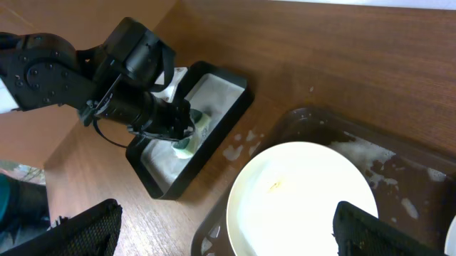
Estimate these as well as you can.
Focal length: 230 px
The plate at (293, 183) lies roughly 0.25 m from the fingertips.
